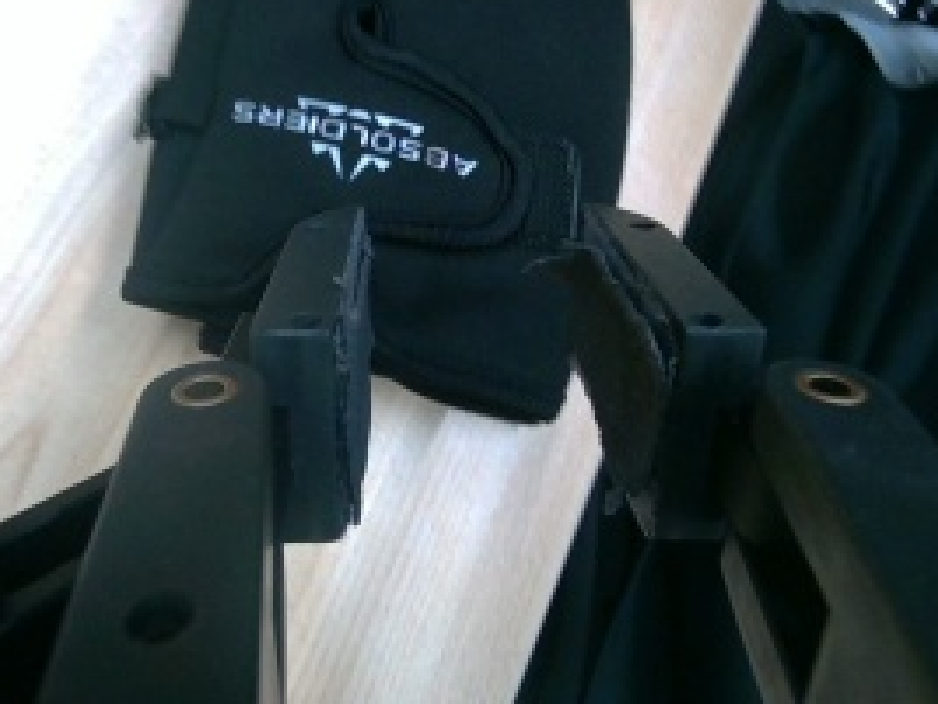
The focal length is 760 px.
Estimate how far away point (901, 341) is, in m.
0.225
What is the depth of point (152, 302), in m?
0.154
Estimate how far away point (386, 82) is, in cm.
17.2
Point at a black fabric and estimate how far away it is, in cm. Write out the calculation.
Position in the image: (397, 82)
Opposite edges: (157, 86), (622, 148)
Size in the image = √((622 − 157)² + (148 − 86)²) = 469 px
Actual size ≈ 11.5 cm
Depth = focal length × actual size / size in the image = 760 × 11.5 / 469 = 18.6 cm
